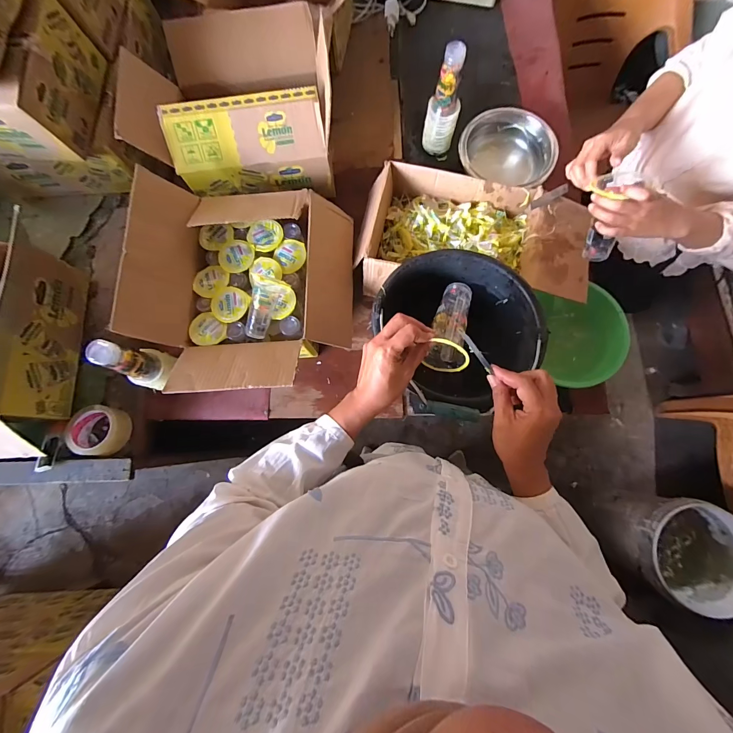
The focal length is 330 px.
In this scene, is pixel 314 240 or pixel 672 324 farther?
pixel 672 324

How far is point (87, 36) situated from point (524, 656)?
113.9 centimetres

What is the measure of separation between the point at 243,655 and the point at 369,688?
6.8 centimetres

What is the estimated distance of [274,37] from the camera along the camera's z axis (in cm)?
74.9

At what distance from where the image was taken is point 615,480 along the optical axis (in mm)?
1392

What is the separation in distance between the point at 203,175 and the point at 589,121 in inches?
57.16

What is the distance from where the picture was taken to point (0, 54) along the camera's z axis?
0.544m

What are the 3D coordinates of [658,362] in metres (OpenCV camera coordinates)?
(1.241, -0.017, 1.412)

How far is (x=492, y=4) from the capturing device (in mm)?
924

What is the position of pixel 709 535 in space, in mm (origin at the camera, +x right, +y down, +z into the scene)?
(1116, 550, 1082)

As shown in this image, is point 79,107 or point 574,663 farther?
point 79,107

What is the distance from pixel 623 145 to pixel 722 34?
0.252 metres

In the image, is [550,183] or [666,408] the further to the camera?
[666,408]

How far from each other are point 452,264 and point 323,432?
366 mm

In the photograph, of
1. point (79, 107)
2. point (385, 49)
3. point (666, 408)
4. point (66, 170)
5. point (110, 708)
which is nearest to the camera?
point (110, 708)

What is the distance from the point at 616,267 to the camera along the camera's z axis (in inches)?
56.61

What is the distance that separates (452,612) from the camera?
0.205 meters

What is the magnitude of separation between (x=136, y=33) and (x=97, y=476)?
99.0 cm

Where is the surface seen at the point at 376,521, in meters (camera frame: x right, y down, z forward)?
(0.008, 0.121, 0.260)

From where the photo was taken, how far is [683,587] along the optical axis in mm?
1078

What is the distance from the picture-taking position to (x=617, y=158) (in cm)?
49.9

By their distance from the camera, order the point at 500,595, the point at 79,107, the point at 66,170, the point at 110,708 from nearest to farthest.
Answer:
the point at 110,708, the point at 500,595, the point at 79,107, the point at 66,170

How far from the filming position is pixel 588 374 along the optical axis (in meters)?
0.695
